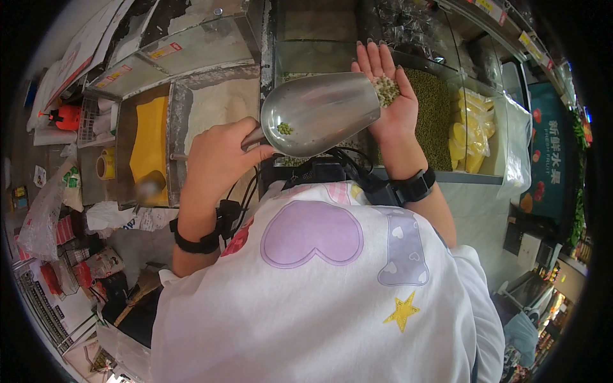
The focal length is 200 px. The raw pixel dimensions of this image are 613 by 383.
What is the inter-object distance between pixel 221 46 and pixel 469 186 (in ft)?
5.65

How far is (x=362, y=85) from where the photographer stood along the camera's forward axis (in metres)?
0.22

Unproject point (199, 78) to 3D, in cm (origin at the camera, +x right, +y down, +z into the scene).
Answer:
(-30.1, -35.0, 46.8)

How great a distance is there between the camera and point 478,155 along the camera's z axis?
482 millimetres

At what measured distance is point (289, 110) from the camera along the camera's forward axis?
24.6 cm

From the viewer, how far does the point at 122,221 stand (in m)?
0.96

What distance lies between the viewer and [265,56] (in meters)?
0.38

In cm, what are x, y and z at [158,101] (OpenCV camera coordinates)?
(-55.6, -36.3, 57.2)

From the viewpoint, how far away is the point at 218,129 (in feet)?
0.64

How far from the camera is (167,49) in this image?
290 mm

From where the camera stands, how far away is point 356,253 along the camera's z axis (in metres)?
0.15

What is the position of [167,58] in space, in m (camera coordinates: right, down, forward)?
(-0.336, -0.344, 0.326)

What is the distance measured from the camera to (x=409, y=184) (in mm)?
228

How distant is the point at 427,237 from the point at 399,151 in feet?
0.42
